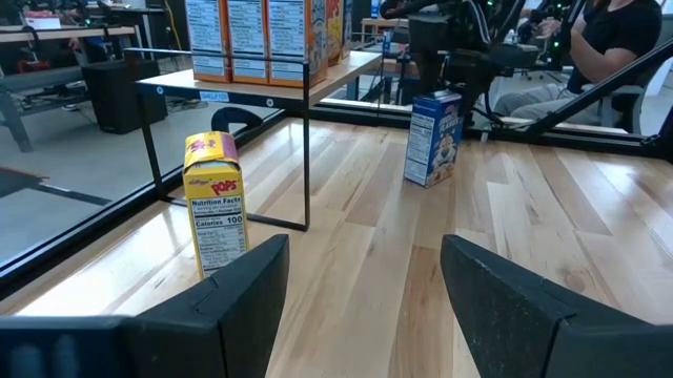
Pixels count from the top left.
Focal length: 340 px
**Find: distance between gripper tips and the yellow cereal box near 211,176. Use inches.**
6.5 inches

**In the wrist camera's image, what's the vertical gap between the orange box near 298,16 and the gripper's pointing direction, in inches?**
4.0 inches up

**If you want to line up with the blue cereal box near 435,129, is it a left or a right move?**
right

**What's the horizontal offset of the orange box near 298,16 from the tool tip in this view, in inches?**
1.9 inches to the left

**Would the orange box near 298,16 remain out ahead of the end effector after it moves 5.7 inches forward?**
yes

